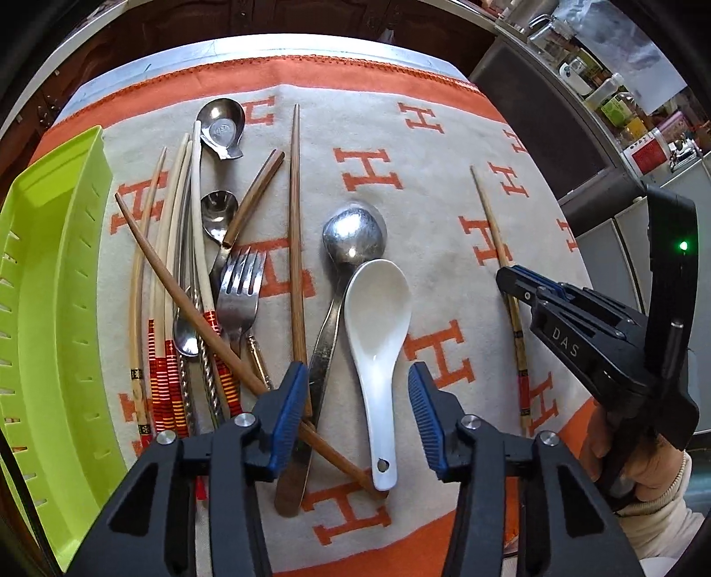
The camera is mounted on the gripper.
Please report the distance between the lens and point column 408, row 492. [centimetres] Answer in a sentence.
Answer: Point column 408, row 492 sits 13.6 centimetres from the camera.
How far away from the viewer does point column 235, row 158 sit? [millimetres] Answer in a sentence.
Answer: The estimated depth of point column 235, row 158 from the camera is 160 millimetres.
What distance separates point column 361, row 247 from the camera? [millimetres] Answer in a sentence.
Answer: The camera is separated from point column 361, row 247 by 165 millimetres.
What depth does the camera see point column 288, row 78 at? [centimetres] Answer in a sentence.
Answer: From where the picture was taken, point column 288, row 78 is about 20.4 centimetres away.
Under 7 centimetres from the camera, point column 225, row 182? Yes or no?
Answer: no
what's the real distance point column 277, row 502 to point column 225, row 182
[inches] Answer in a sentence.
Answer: The real-world distance between point column 277, row 502 and point column 225, row 182 is approximately 8.0 inches.
